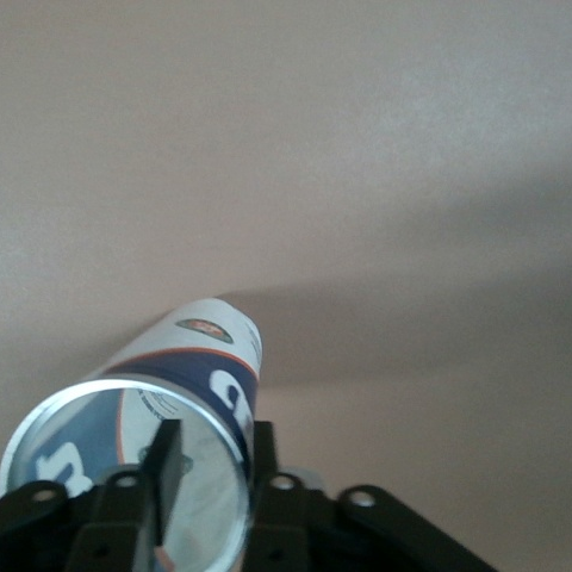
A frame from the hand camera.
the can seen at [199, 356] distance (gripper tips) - 4.1 cm
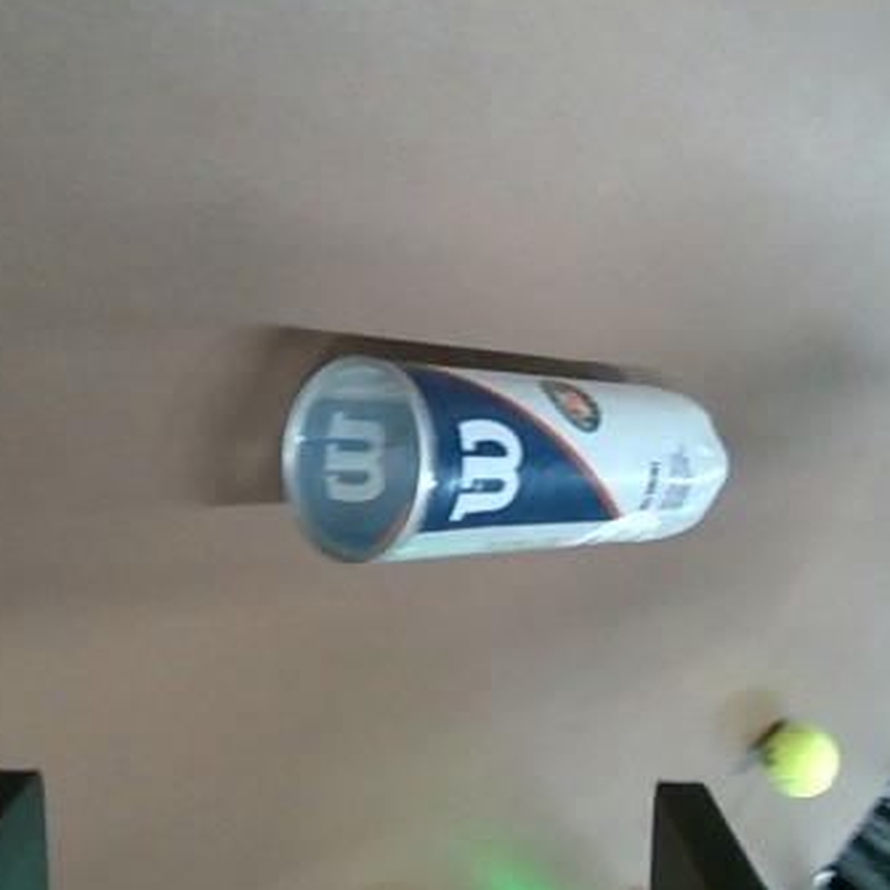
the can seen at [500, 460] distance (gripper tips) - 21.7 cm
